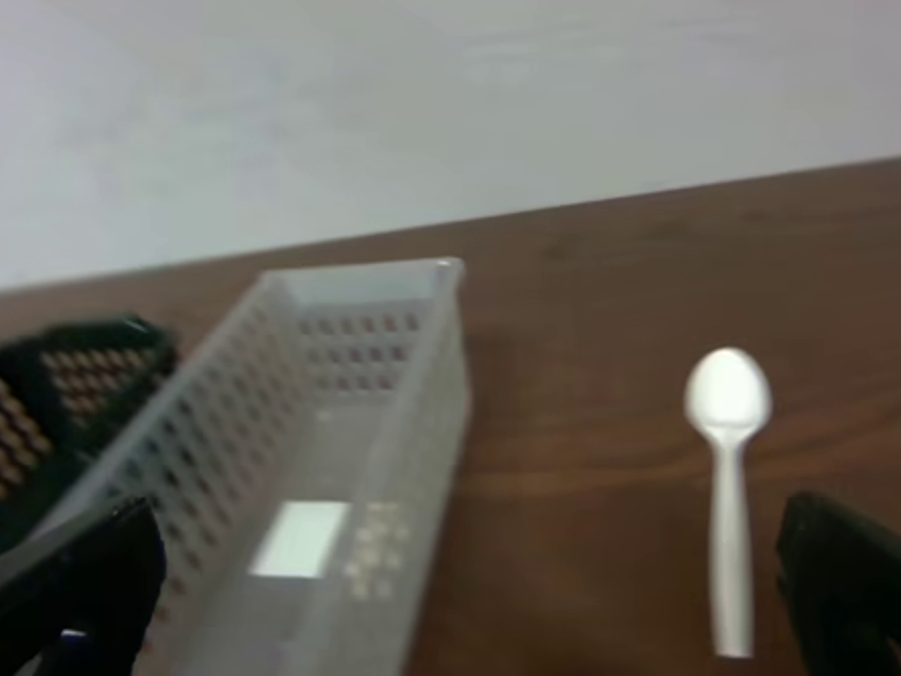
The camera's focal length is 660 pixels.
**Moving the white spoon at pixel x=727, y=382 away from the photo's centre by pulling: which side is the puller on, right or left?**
right

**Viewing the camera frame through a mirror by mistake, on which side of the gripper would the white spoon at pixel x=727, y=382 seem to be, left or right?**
left

